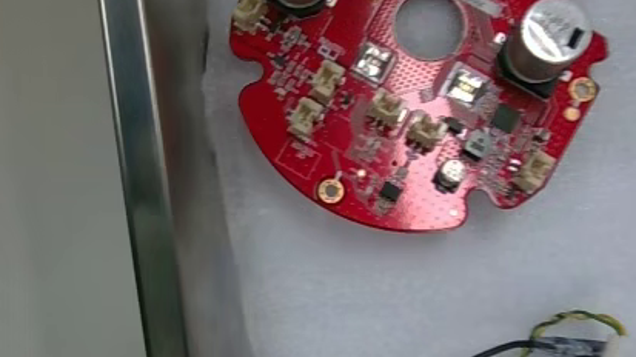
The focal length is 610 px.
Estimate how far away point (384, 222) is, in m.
0.154
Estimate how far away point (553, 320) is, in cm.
16.6
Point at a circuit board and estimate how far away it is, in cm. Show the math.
Pixel: (339, 105)
Endpoints: (323, 2), (566, 150)
Size in the image = √((566 - 323)² + (150 - 2)²) = 285 px
True size ≈ 7.2 cm
Depth = focal length × true size / size in the image = 610 × 7.2 / 285 = 15.4 cm
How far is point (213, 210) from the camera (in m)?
0.163
